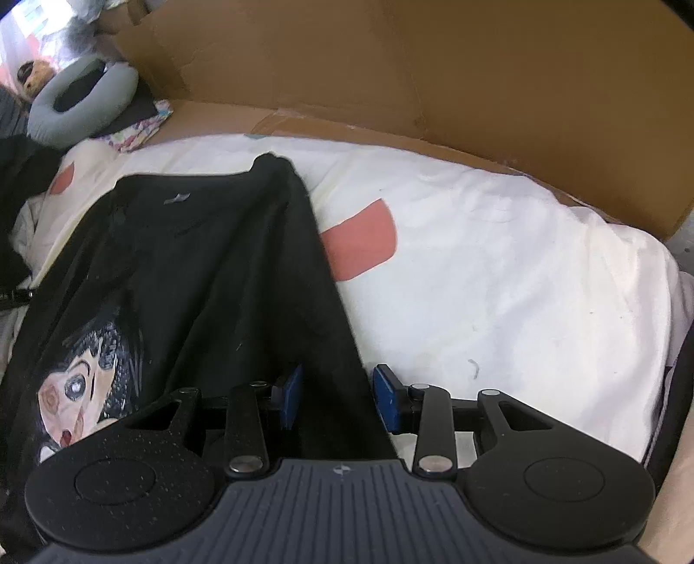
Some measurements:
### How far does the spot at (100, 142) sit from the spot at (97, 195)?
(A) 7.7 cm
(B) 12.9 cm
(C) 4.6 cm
(B) 12.9 cm

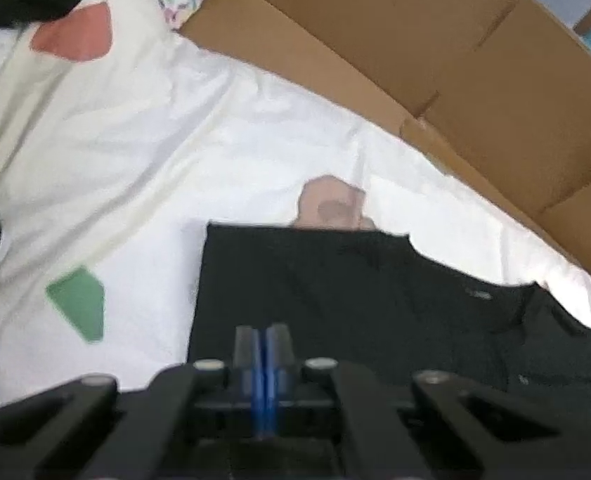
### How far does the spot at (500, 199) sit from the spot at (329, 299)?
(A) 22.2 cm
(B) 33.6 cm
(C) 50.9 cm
(B) 33.6 cm

